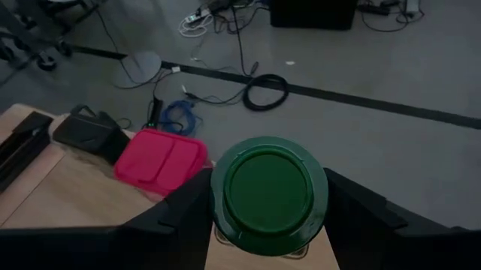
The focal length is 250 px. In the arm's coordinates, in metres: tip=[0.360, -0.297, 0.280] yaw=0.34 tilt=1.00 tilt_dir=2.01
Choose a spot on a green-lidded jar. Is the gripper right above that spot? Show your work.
Green-lidded jar: pixel (268, 190)
Going straight down, the gripper lands at: (266, 178)
Error right in the picture ≈ 0.002 m
Error up in the picture ≈ -0.015 m
Picture right, in the arm's axes = (cos(yaw), sin(yaw)) = (cos(0.34), sin(0.34)) = (0.943, 0.333)
Picture up, in the arm's axes = (-sin(yaw), cos(yaw)) = (-0.333, 0.943)
Move = error right * picture right + error up * picture up = 0.002 * (0.943, 0.333) + (-0.015) * (-0.333, 0.943) = (0.007, -0.013) m
Target = tip + move = (0.360, -0.297) + (0.007, -0.013) = (0.367, -0.310) m
Distance to move = sqrt(0.007^2 + (-0.013)^2) = 0.015 m
Lined up (within 0.02 m)? 0.015 < 0.02, so yes
